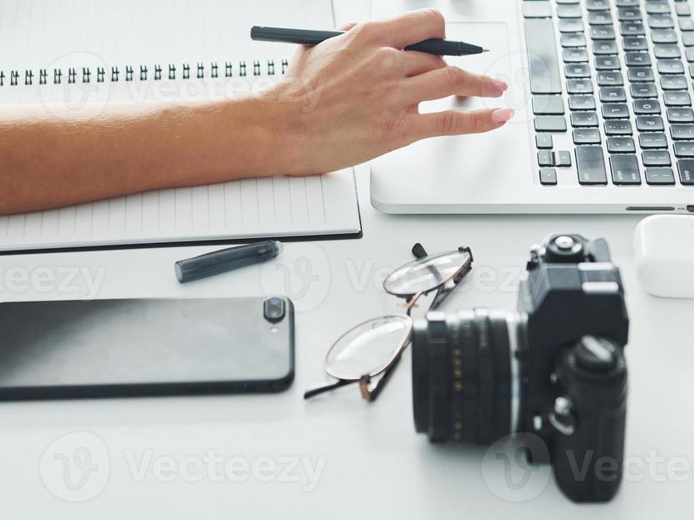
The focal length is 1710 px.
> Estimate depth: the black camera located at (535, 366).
About 75.1 centimetres.
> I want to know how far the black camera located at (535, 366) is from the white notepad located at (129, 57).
I'd say 39.2 centimetres.
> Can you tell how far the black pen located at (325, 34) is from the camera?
Its depth is about 100.6 centimetres.
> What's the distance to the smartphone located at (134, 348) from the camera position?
83.4 centimetres.
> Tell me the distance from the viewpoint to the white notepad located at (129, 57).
The camera is 104.2 centimetres from the white notepad located at (129, 57).
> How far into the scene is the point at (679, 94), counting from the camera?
98.4 centimetres, roughly.
